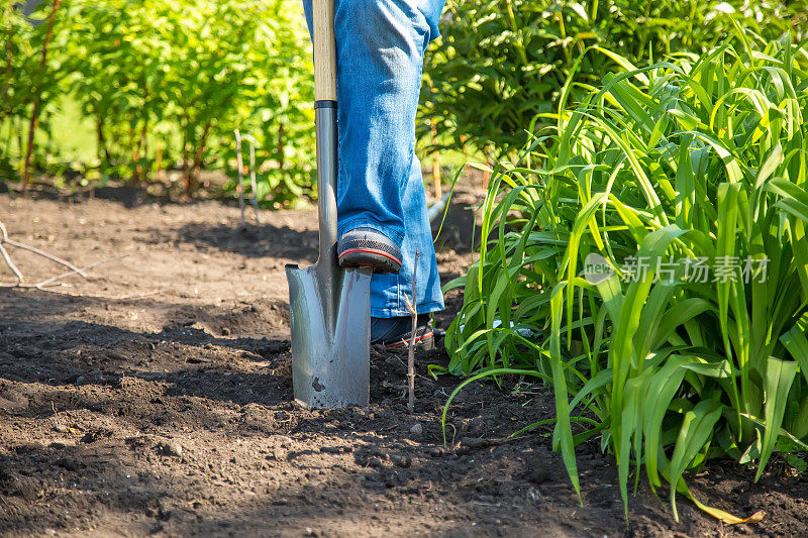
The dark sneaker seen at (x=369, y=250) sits 1.90 metres from the camera.
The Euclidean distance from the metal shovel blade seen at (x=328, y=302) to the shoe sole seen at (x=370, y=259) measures 0.10 metres.
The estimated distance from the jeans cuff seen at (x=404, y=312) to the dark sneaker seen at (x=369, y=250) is 0.28 metres.
